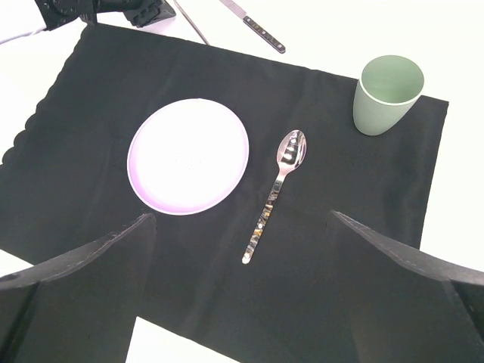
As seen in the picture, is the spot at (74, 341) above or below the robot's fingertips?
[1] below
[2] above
1
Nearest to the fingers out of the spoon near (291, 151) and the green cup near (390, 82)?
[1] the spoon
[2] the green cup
1
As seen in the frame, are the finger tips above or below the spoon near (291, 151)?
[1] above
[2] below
2
